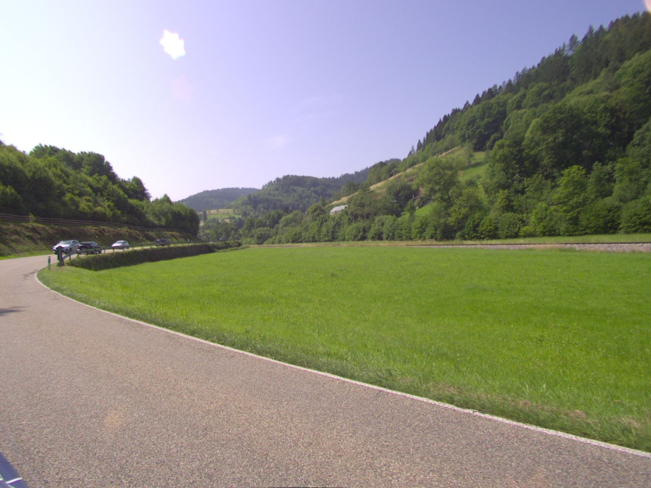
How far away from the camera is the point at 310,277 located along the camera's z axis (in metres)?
29.6

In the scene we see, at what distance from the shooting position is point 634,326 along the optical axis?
1199 centimetres

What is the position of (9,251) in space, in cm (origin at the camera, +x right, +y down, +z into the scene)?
(-3689, 80, 4545)

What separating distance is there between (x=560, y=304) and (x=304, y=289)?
12871 mm

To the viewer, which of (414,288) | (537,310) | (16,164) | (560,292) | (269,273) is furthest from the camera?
(16,164)

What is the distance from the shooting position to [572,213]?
8245cm

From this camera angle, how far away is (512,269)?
90.4ft

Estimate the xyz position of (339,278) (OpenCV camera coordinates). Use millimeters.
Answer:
(952, 2310, 27761)

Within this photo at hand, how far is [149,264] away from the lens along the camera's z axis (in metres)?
60.4

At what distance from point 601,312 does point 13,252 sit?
56.0 m

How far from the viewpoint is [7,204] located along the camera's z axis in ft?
188

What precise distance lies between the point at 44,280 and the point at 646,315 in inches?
914

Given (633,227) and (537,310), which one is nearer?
(537,310)

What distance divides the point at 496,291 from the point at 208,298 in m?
13.4

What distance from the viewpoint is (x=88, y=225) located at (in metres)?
76.8

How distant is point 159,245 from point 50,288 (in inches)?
2532

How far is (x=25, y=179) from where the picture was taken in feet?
208

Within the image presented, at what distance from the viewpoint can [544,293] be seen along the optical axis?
18116 mm

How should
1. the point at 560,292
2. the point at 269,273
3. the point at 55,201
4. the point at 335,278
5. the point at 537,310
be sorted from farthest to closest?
the point at 55,201 → the point at 269,273 → the point at 335,278 → the point at 560,292 → the point at 537,310

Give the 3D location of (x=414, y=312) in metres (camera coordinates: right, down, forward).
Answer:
(3.27, 2.47, 15.15)

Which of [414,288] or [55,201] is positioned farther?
[55,201]

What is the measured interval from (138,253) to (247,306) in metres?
56.1
